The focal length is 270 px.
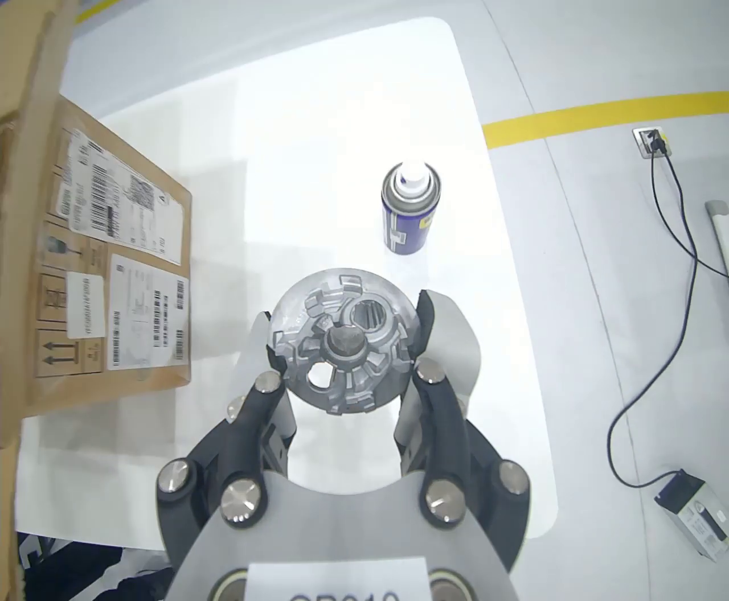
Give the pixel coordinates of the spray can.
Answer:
[408,215]

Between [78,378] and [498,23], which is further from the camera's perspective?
[498,23]

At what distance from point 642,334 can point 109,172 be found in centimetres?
122.5

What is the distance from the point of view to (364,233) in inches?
11.78

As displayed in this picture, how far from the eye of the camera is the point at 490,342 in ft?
0.877

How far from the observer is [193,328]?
319 mm

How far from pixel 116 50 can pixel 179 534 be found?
7.313ft

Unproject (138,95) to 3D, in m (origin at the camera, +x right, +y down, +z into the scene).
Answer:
(-1.041, -0.997, 1.217)

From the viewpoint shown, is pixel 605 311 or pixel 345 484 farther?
pixel 605 311

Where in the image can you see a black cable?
[685,227]

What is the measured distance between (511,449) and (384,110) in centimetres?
38.1

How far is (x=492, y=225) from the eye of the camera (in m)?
0.278

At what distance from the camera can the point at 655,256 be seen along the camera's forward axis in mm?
804

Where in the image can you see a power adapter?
[692,511]

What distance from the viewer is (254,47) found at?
1154 millimetres

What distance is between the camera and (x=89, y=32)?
1.347 metres

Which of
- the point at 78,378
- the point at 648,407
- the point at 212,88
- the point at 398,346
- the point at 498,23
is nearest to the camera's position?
the point at 398,346

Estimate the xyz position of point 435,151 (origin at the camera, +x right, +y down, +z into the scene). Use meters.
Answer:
(0.087, -0.166, 0.295)

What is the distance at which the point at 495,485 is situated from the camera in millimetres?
62

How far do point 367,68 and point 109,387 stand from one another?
0.427 metres
